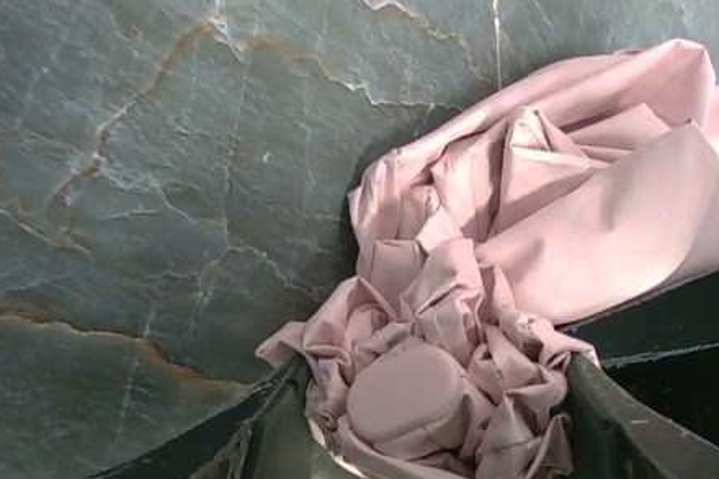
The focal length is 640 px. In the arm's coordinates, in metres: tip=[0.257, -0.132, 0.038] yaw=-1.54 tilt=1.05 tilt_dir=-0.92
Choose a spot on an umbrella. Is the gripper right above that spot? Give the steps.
Umbrella: pixel (567, 206)
Going straight down, the gripper lands at: (334, 340)
Offset right in the picture ≈ 0.034 m
Offset up in the picture ≈ 0.035 m
Picture right, in the arm's axes = (cos(yaw), sin(yaw)) = (cos(-1.54), sin(-1.54)) = (0.031, -1.000)
Picture up, in the arm's axes = (-sin(yaw), cos(yaw)) = (1.000, 0.031)
Move = offset right × picture right + offset up × picture up = 0.034 × (0.031, -1.000) + 0.035 × (1.000, 0.031) = (0.036, -0.033) m
Goal = tip + move = (0.257, -0.132) + (0.036, -0.033) = (0.293, -0.165) m
Distance to move = √(0.036² + (-0.033)²) = 0.049 m
Lined up (within 0.02 m)? 0.049 ≥ 0.02, so no
